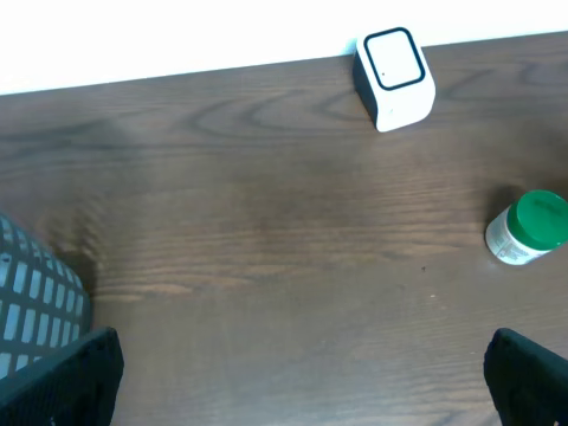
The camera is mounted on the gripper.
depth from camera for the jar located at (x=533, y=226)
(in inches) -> 16.6 inches
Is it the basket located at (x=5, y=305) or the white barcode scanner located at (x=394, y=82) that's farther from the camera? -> The white barcode scanner
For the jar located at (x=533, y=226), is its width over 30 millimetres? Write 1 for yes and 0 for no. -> 1
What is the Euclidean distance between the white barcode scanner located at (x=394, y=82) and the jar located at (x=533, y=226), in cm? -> 25.4 centimetres
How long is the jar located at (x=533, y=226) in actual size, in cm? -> 10.0 centimetres
